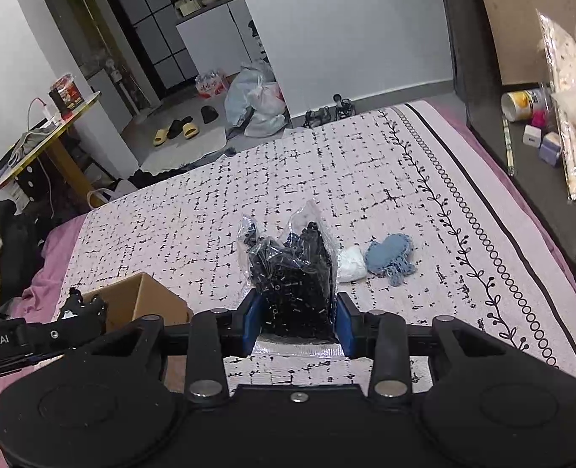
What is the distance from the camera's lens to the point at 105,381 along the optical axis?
0.176ft

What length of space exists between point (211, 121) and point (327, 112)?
985 mm

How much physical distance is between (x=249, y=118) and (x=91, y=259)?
4.376 ft

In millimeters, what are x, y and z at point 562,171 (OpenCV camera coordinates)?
(452, -99, 365)

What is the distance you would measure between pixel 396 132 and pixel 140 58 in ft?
10.673

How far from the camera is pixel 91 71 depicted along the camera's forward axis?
7.450 ft

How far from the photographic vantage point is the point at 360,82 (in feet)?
4.645

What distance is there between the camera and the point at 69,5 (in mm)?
1921

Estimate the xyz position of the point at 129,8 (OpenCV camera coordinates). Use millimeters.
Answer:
(-1634, -2252, 2281)

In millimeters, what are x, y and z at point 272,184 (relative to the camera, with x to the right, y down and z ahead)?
(-27, -89, 560)

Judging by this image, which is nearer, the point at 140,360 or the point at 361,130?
the point at 140,360

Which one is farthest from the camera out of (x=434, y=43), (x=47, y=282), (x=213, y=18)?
(x=213, y=18)

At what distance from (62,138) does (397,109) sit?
61.81 inches

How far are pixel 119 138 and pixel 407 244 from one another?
202.2 cm

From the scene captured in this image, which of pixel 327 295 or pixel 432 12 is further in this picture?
pixel 432 12

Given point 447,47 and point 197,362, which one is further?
point 447,47

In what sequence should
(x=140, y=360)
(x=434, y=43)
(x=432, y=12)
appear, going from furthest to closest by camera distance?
1. (x=434, y=43)
2. (x=432, y=12)
3. (x=140, y=360)

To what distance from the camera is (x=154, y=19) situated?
2421 mm

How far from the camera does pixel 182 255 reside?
0.510 meters

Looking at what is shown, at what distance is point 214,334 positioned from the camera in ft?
0.264

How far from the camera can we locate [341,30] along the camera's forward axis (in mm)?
1218

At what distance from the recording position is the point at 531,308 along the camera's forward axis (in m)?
0.244

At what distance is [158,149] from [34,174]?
0.999 m
